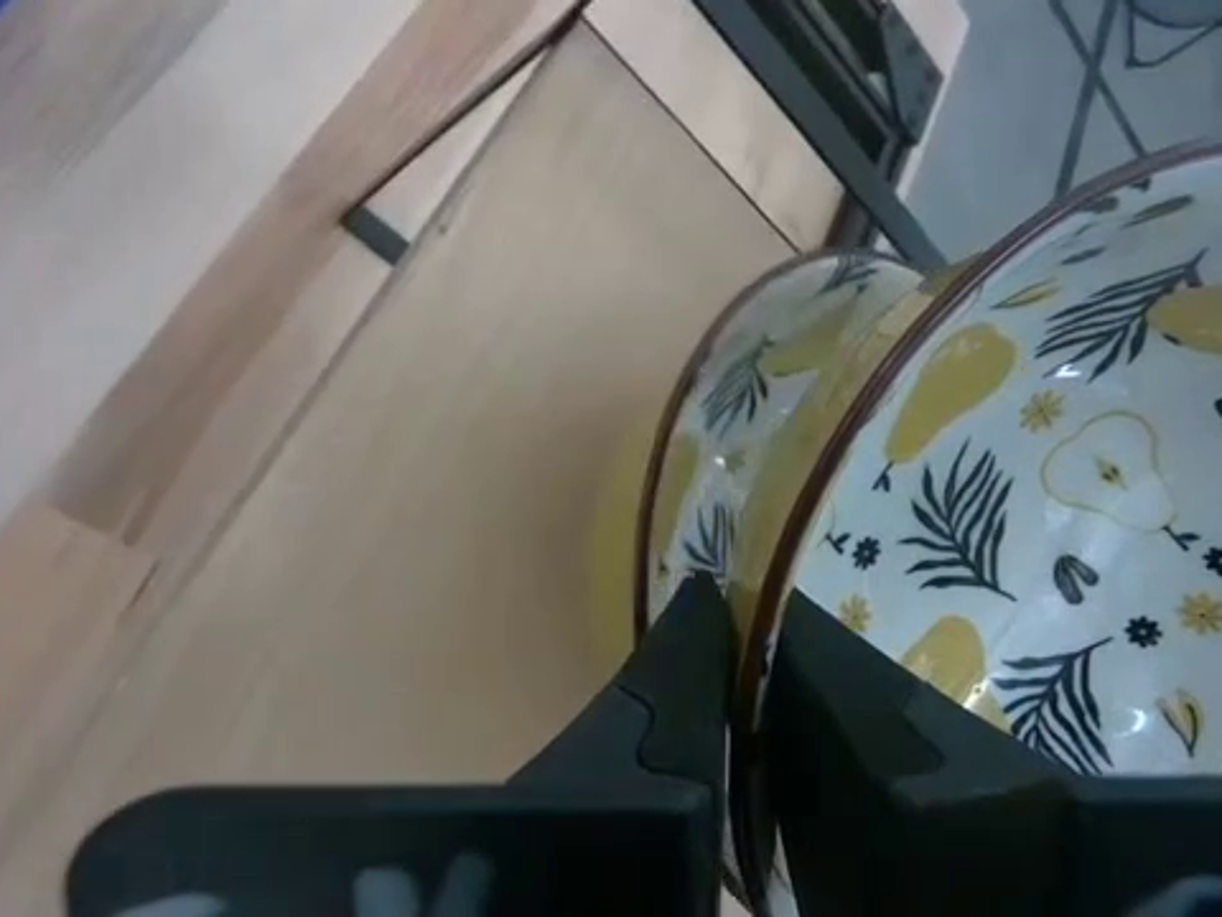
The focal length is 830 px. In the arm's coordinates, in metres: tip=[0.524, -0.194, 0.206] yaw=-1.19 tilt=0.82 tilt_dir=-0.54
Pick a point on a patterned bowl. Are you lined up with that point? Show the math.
Patterned bowl: at (1093, 462)
Spot straight below the gripper: (498, 586)
Offset right in the image ≈ 0.074 m
Offset up in the image ≈ 0.022 m
Image right, in the arm's axes = (cos(yaw), sin(yaw)) = (cos(-1.19), sin(-1.19)) = (0.372, -0.928)
Image up, in the arm's axes = (-sin(yaw), cos(yaw)) = (0.928, 0.372)
Move = offset right × image right + offset up × image up = 0.074 × (0.372, -0.928) + 0.022 × (0.928, 0.372) = (0.048, -0.060) m
Goal = tip + move = (0.524, -0.194) + (0.048, -0.060) = (0.572, -0.254) m
Distance to move = √(0.048² + (-0.060)²) = 0.077 m
Lined up (within 0.02 m)? 0.077 ≥ 0.02, so no
